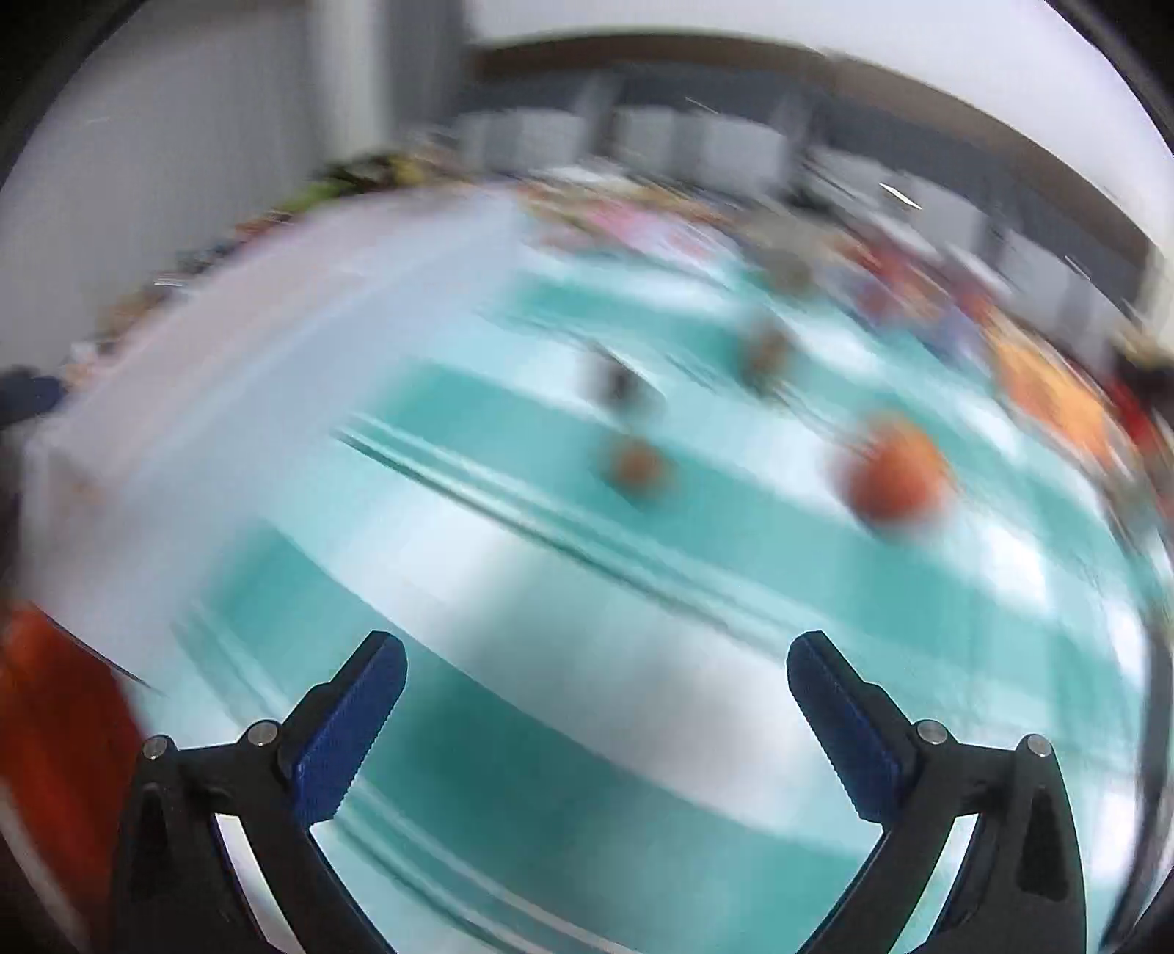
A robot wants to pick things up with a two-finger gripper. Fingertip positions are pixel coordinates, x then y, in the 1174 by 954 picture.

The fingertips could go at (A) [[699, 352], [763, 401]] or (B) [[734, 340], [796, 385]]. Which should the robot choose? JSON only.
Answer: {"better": "B", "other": "misses"}

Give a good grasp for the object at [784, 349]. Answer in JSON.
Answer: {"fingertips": [[733, 345], [795, 377]]}

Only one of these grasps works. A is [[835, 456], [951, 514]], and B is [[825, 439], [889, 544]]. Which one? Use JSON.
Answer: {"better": "A", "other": "misses"}

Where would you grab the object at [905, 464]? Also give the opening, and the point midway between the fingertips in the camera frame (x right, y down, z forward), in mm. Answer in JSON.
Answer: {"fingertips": [[836, 463], [949, 503]], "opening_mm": 83, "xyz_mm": [177, -12, 222]}

